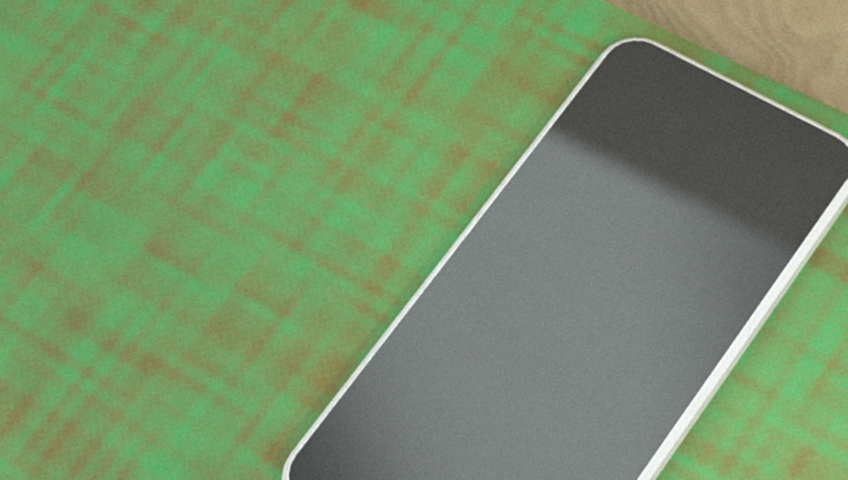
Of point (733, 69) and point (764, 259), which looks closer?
point (764, 259)

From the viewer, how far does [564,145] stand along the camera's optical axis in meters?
0.497

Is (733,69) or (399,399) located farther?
(733,69)

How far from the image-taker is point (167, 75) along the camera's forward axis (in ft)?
1.753

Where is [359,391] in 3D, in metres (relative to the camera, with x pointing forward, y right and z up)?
(0.471, -0.016, -0.037)

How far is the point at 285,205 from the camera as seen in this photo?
50.9 cm

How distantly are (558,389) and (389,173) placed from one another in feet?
0.269

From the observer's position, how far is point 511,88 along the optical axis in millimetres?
518

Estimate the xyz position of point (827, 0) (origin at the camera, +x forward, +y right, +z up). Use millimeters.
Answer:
(465, 98, 58)

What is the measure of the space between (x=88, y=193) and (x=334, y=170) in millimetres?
68

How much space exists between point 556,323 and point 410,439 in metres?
0.047

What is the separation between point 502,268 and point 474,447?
0.160 feet

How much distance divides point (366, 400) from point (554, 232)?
65mm

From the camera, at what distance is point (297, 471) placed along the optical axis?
1.519ft

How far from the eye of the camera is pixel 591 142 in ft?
1.629

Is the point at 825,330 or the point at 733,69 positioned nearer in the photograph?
the point at 825,330

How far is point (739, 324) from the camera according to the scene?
0.466m

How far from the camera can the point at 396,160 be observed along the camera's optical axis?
0.511 metres

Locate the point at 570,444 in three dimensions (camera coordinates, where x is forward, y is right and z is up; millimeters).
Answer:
(457, 35, -49)

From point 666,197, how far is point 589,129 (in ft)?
0.094

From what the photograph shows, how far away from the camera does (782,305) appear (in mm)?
476
